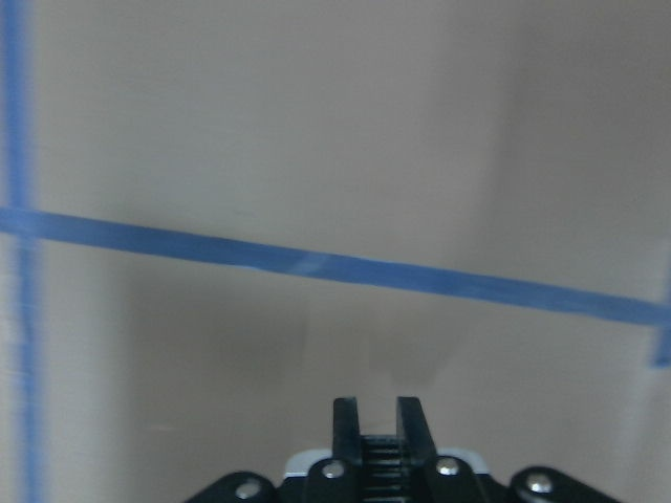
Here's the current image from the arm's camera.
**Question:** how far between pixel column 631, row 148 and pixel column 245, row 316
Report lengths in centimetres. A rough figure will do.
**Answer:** Roughly 16 cm in a straight line.

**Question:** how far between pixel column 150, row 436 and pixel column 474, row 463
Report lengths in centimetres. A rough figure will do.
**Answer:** Roughly 13 cm in a straight line.

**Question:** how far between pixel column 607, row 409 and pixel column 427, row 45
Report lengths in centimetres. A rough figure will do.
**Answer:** Roughly 16 cm in a straight line.

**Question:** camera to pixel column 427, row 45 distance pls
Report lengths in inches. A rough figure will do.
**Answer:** Maybe 7 in.

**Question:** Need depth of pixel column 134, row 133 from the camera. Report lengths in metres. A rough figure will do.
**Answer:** 0.18 m or so.

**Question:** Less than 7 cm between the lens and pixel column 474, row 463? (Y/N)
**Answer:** N.

